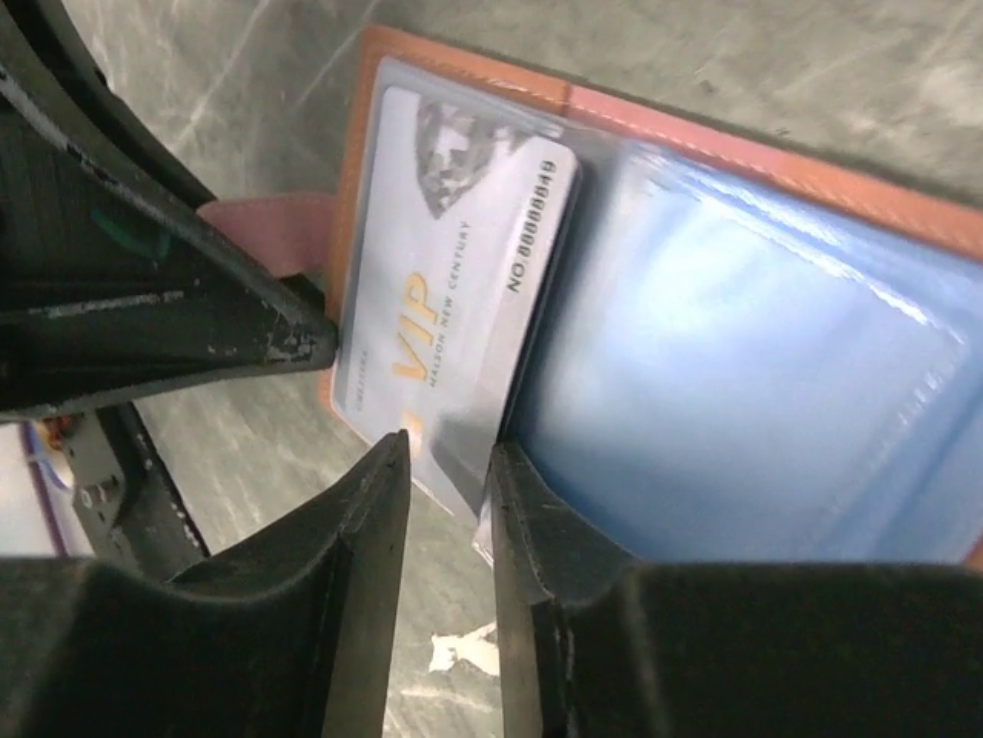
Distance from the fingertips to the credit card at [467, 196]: 5.5 cm.
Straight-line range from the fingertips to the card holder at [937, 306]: 9.5 cm.
